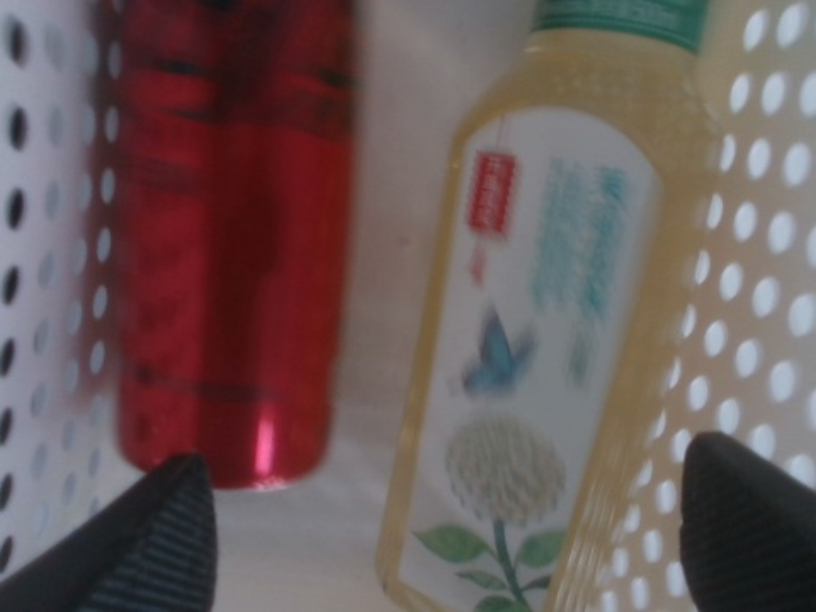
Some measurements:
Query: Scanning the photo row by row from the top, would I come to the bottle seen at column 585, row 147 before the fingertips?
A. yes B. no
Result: A. yes
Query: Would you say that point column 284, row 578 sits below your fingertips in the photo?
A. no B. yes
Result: B. yes
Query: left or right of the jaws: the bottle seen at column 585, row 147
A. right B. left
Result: A. right
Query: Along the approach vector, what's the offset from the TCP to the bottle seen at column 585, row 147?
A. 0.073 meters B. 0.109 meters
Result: A. 0.073 meters
